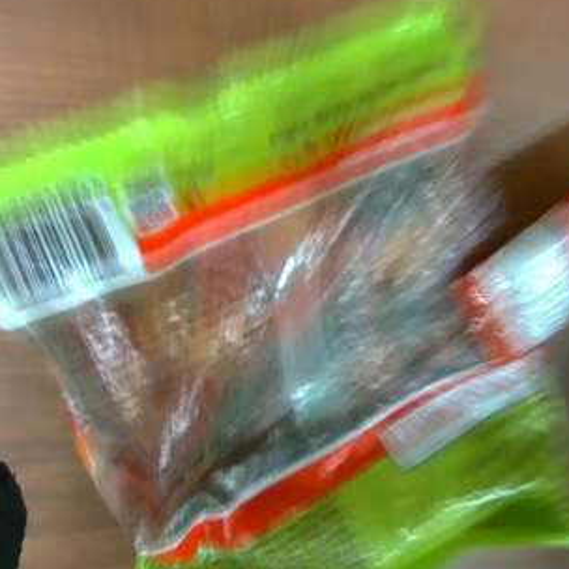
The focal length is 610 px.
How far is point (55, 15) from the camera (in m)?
0.133
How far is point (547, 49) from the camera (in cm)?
17.2
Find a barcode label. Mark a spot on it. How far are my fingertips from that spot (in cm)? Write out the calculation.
Where the fingertips would meet: at (321, 496), depth ≈ 9.5 cm
Barcode label: at (45, 257), depth ≈ 12.0 cm
Forward = object depth - fingertip depth = 12.0 - 9.5 = 2.5 cm
Right of the fingertips ≈ -5.5 cm
Down from the fingertips ≈ -3.8 cm
Straight-line distance = sqrt(forward^2 + right^2 + down^2) = sqrt(2.5^2 + (-5.5)^2 + (-3.8)^2) = 7.1 cm
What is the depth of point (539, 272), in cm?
15.9
